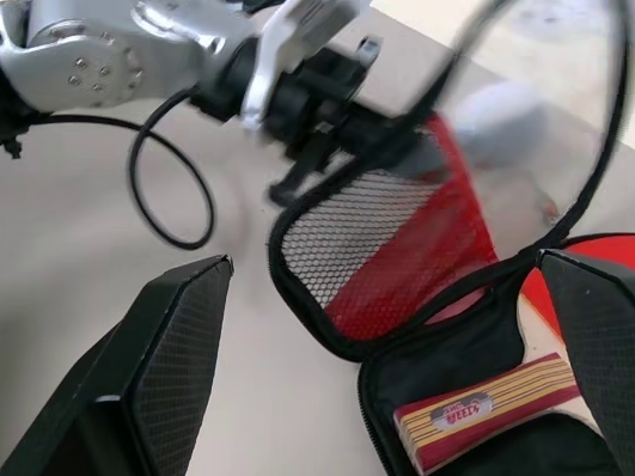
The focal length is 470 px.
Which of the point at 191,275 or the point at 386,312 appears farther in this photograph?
the point at 386,312

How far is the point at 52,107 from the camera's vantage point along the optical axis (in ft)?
0.822

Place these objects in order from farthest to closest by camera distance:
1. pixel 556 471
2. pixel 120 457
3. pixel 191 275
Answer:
pixel 556 471, pixel 191 275, pixel 120 457

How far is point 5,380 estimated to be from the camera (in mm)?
295

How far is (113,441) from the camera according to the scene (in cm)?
6.3

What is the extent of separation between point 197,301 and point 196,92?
0.666 feet

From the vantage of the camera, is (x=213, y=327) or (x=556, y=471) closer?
(x=213, y=327)

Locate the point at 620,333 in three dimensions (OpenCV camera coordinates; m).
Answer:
(0.050, 0.016, 0.075)

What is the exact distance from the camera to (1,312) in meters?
0.329

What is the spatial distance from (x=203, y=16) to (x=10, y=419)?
0.253 metres

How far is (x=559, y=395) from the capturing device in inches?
9.71

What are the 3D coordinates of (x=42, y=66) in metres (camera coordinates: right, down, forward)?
(-0.134, -0.084, 0.231)

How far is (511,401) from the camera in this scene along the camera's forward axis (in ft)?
0.802

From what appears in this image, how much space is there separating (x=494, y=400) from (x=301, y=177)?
155 mm

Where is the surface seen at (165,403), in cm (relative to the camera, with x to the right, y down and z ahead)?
(-2.2, 2.4, 7.0)

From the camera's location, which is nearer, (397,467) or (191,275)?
(191,275)

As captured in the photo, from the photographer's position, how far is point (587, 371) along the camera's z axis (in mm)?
86

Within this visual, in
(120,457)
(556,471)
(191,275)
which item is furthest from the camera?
(556,471)

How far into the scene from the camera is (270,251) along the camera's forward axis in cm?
23.7

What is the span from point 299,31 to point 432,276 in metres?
0.159

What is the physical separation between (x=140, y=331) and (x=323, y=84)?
7.71 inches

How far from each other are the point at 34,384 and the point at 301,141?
0.219m

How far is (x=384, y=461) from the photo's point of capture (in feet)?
0.795
